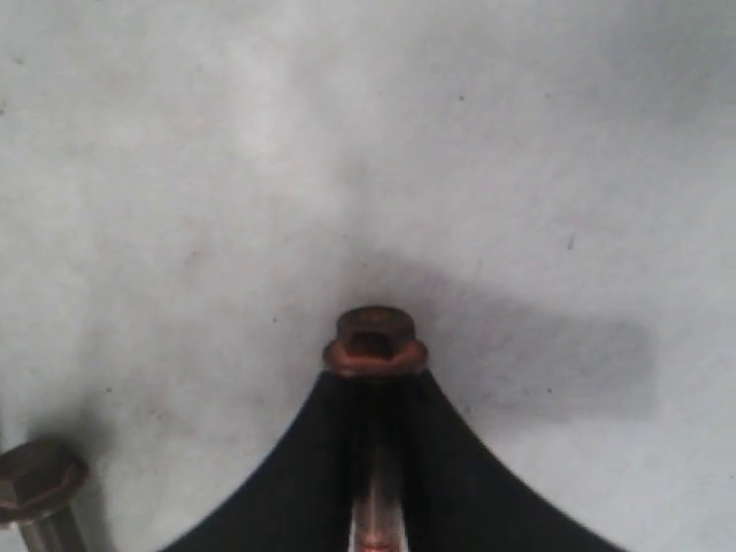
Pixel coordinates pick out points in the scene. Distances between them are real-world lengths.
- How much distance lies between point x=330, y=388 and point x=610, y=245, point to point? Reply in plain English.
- Measured point to point, point x=330, y=388 and point x=610, y=245 are 63mm apart.
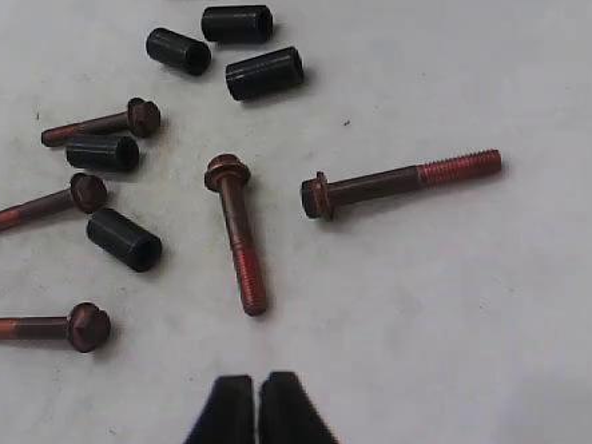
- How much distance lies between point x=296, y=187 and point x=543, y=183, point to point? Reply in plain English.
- Measured point to point, point x=296, y=187 and point x=543, y=183 are 97mm apart.
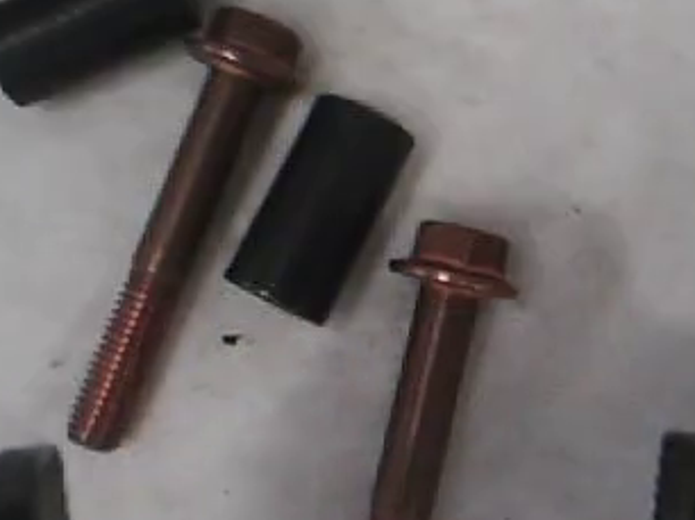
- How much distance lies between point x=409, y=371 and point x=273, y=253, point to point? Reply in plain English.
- Measured point to point, point x=409, y=371 and point x=273, y=253 are 27mm apart.
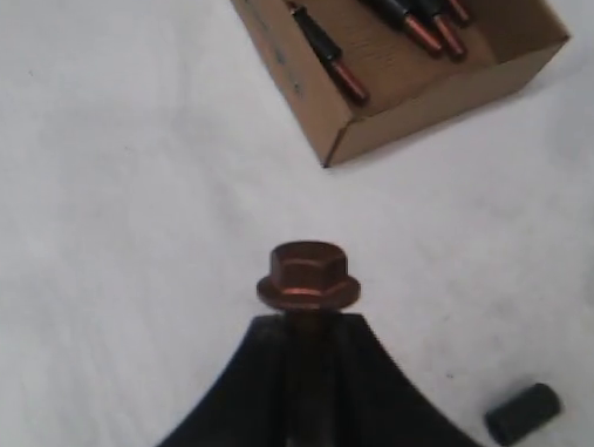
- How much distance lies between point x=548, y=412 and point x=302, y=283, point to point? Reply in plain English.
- Measured point to point, point x=548, y=412 and point x=302, y=283 are 232mm apart.
